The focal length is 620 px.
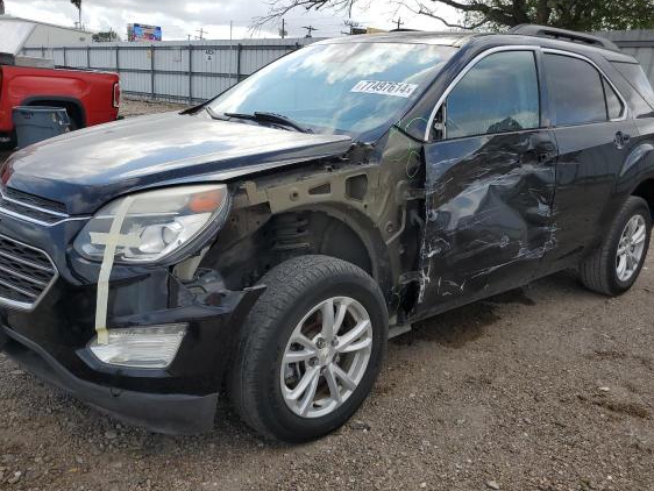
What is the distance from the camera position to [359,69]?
3.48 m

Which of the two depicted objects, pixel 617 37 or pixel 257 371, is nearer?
pixel 257 371

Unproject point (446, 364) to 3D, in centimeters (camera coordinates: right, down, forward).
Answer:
(69, 69, 358)

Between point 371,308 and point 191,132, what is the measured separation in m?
1.24

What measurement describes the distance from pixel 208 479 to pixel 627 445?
193 centimetres

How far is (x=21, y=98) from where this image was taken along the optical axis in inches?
359

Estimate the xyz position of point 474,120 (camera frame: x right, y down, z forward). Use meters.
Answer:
(0.79, -0.67, 3.32)

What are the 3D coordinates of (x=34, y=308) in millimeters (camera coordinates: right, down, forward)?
(-1106, 240, 2308)

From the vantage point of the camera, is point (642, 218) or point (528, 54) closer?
point (528, 54)

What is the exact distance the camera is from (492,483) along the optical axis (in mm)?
2554

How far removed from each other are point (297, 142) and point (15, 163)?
128cm

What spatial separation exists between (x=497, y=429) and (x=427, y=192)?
1181mm

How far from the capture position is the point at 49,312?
2.26 meters

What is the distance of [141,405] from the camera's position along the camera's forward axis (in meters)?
2.25

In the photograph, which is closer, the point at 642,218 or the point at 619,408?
the point at 619,408

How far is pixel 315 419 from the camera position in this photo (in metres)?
2.68

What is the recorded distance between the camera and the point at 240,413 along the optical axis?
2.51 m

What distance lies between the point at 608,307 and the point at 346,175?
9.66ft

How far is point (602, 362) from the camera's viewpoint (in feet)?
12.4

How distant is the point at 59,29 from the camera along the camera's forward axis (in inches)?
1614

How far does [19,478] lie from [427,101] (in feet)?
8.08

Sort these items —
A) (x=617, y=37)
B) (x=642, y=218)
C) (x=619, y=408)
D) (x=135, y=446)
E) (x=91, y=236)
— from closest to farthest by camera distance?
1. (x=91, y=236)
2. (x=135, y=446)
3. (x=619, y=408)
4. (x=642, y=218)
5. (x=617, y=37)

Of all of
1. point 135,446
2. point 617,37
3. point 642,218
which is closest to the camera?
point 135,446
